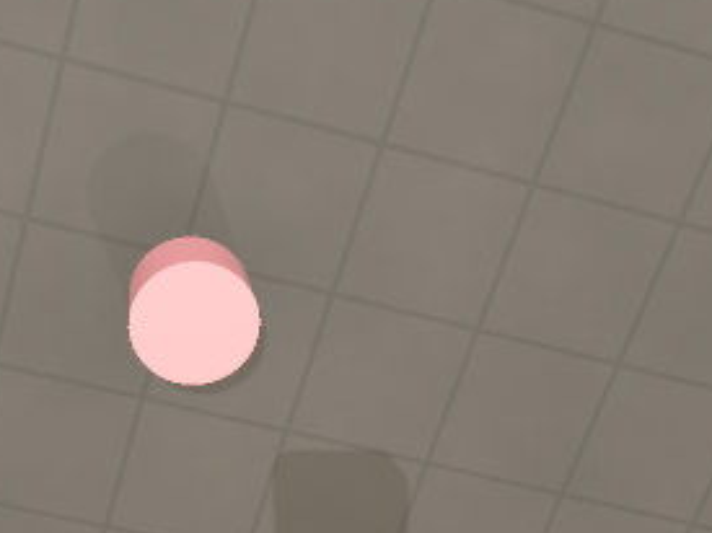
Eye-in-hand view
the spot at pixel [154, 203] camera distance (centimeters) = 25.6
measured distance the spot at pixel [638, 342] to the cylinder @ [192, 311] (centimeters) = 12.7
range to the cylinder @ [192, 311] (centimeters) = 24.3
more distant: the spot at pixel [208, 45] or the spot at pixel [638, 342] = spot at pixel [638, 342]
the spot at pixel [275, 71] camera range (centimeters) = 25.3
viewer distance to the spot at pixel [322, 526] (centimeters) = 29.4
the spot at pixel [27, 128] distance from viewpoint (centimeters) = 24.4
